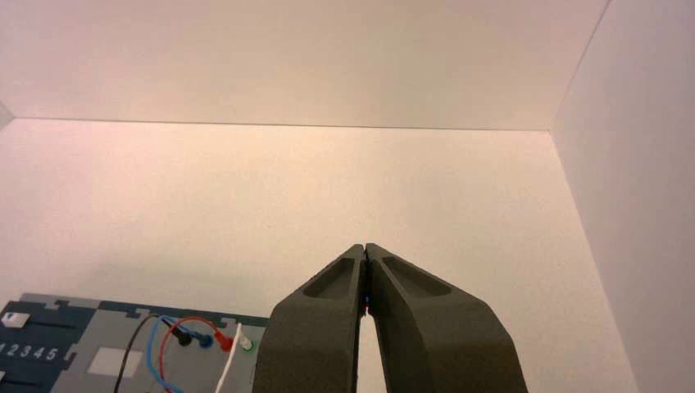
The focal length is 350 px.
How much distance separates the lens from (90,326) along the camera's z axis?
375mm

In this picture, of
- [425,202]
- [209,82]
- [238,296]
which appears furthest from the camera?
[209,82]

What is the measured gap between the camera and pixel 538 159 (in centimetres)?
60.3

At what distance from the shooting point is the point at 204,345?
1.160 ft

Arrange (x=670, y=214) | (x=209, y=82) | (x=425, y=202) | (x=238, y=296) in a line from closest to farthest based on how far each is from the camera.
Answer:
(x=670, y=214), (x=238, y=296), (x=425, y=202), (x=209, y=82)

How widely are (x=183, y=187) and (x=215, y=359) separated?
35.3 cm

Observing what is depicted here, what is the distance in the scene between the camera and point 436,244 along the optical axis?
1.666 ft

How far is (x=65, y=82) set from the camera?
697 millimetres

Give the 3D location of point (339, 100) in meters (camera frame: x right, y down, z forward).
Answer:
(-0.011, -0.176, 0.652)

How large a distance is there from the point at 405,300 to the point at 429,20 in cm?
54.3

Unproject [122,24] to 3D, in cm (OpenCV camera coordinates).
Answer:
(-38.4, -29.3, 59.3)

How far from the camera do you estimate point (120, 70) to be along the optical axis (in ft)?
2.17

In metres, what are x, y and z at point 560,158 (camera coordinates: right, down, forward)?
(0.370, -0.061, 0.595)

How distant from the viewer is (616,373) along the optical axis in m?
0.39

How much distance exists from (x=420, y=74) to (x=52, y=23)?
25.58 inches

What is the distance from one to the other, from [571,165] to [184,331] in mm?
599

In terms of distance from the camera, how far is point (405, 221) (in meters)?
0.54

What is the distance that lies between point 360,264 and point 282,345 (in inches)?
1.96

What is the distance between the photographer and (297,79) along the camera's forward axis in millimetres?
631

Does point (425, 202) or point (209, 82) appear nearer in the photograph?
point (425, 202)

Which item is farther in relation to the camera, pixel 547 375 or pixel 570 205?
pixel 570 205

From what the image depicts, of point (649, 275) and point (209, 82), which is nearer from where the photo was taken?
point (649, 275)

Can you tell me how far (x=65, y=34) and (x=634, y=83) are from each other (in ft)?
2.94
